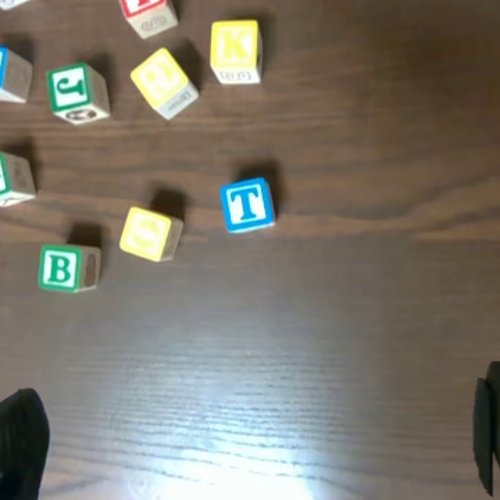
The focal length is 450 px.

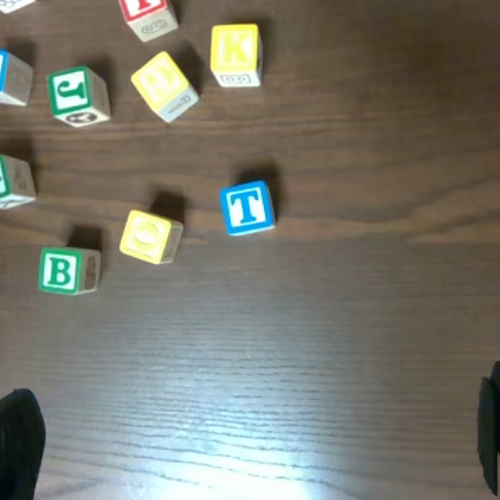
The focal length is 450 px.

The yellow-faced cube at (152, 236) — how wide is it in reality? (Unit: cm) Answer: Approx. 3.9 cm
